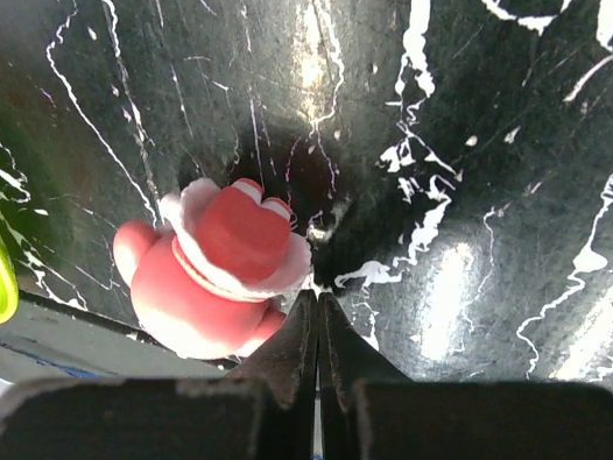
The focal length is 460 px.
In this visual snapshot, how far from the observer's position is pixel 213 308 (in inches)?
4.98

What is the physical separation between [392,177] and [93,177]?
4.07 inches

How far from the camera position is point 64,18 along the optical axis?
0.121 m

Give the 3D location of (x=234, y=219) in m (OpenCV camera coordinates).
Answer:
(-0.019, -0.003, 0.122)

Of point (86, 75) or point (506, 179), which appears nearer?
point (506, 179)

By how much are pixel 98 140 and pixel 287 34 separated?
0.251 ft

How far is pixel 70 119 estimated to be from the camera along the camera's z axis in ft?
0.471

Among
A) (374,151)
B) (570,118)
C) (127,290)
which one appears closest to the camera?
(570,118)

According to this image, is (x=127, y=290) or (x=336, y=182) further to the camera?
(x=127, y=290)

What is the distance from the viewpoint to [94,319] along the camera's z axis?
0.747 ft

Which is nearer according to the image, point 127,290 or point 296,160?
point 296,160

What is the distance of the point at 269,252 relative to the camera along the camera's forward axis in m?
0.122

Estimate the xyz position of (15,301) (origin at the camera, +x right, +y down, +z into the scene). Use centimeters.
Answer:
(-12.9, 3.1, 20.4)

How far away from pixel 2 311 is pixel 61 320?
3.0 cm

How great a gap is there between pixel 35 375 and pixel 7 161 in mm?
196

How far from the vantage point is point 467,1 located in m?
0.084

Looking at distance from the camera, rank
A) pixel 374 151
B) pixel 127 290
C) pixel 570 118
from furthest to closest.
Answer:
1. pixel 127 290
2. pixel 374 151
3. pixel 570 118

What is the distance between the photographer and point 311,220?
0.133 meters

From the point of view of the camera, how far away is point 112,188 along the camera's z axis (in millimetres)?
158

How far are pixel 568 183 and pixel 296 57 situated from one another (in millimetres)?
67

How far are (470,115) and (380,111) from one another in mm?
20

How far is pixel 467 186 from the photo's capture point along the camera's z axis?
0.355 ft

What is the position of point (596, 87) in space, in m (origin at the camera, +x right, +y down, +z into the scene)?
(0.055, -0.027, 0.085)
